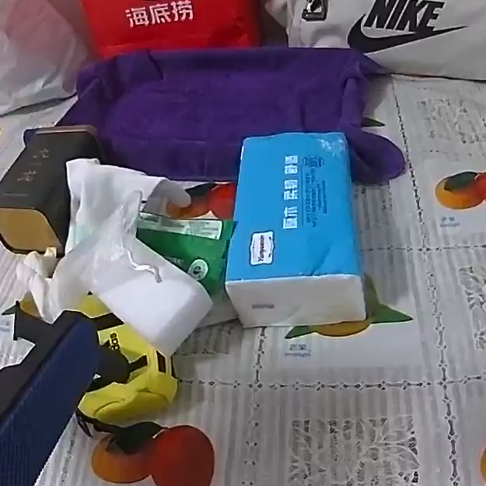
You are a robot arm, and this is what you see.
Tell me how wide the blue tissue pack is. 8.2 centimeters
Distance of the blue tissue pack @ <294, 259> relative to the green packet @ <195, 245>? 8.1 centimeters
